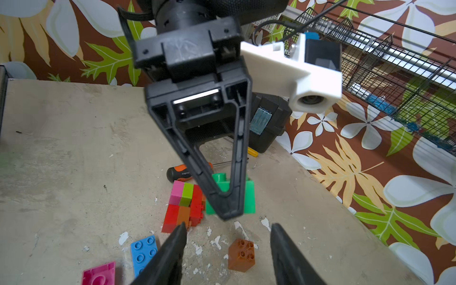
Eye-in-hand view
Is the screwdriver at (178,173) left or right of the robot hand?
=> Left
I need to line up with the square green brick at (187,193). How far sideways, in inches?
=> Left: 3.0 in
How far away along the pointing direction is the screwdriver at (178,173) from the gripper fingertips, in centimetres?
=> ~20.4 cm
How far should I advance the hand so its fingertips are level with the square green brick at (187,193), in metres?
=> ~0.168 m
